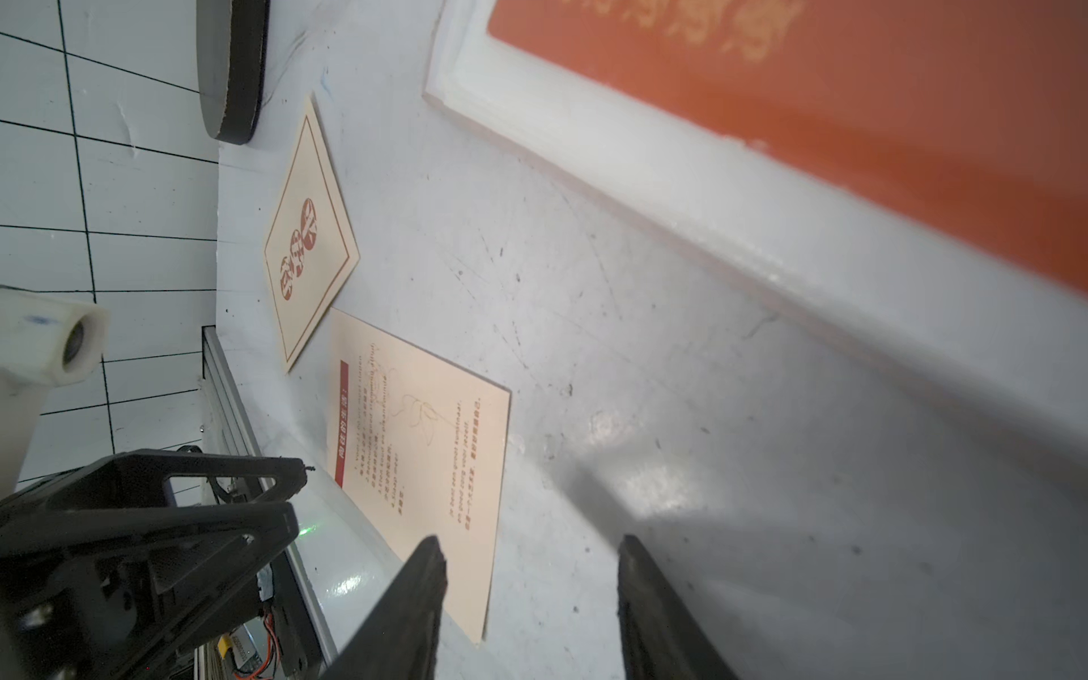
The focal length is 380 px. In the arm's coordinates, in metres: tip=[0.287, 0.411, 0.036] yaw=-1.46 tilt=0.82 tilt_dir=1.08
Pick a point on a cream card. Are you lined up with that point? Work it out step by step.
Cream card: at (417, 419)
Where the gripper would land if it went straight down: (569, 530)
Error right in the image ≈ -0.076 m
Error up in the image ≈ 0.017 m
Image right, in the arm's axes = (cos(yaw), sin(yaw)) = (cos(-1.46), sin(-1.46)) = (0.111, -0.994)
Image up, in the arm's axes = (-sin(yaw), cos(yaw)) = (0.994, 0.111)
Move = error right × image right + error up × image up = -0.076 × (0.111, -0.994) + 0.017 × (0.994, 0.111) = (0.008, 0.077) m
Goal = tip + move = (0.287, 0.411) + (0.008, 0.077) = (0.295, 0.488) m
Length of the move = √(0.008² + 0.077²) = 0.077 m
Lined up (within 0.02 m)? 0.077 ≥ 0.02, so no
